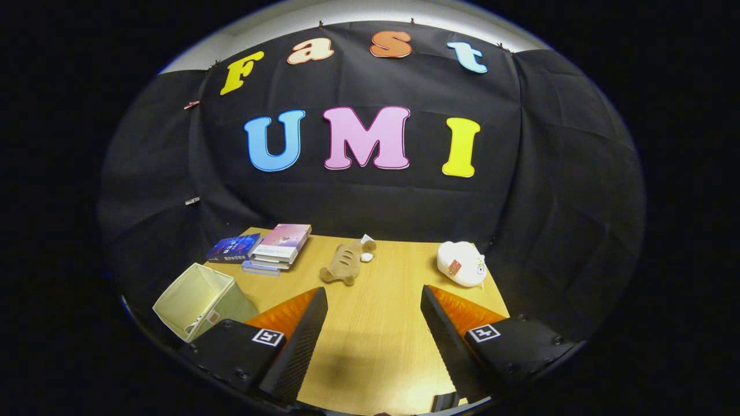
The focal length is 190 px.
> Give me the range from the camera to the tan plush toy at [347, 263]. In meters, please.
Looking through the camera, the tan plush toy at [347, 263] is about 0.591 m away.
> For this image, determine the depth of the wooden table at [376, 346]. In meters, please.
Looking through the camera, the wooden table at [376, 346] is about 0.341 m away.
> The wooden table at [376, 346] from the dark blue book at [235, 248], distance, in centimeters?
Straight-line distance, the wooden table at [376, 346] to the dark blue book at [235, 248]: 67.9 cm.
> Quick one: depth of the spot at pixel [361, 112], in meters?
The camera sees the spot at pixel [361, 112] at a depth of 0.707 m.
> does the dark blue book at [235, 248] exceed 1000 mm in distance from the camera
No.
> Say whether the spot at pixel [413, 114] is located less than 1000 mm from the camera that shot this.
Yes.
